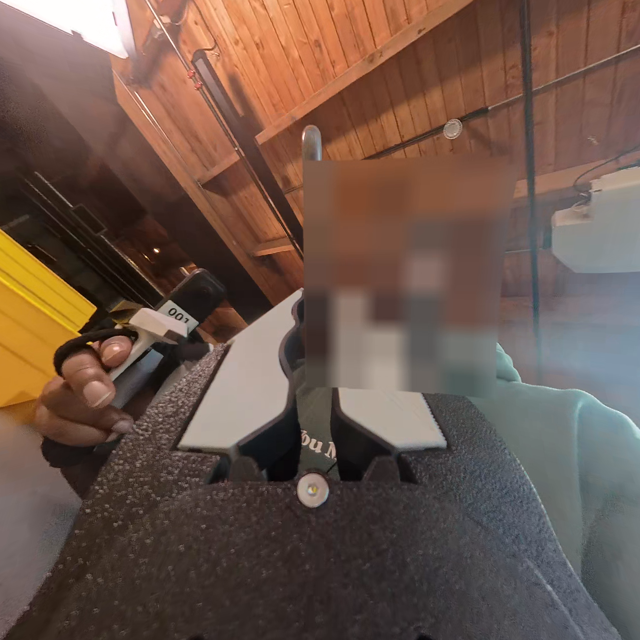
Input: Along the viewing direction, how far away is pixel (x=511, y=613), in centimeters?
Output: Pixel (x=511, y=613) sits about 3.8 centimeters away.
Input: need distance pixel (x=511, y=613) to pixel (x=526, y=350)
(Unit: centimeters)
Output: It comes to 388.0 centimeters.
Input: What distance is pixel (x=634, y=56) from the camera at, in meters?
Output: The camera is 1.484 meters from pixel (x=634, y=56).
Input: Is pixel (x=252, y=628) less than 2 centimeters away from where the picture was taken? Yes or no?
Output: No
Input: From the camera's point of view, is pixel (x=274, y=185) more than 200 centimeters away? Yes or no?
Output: Yes
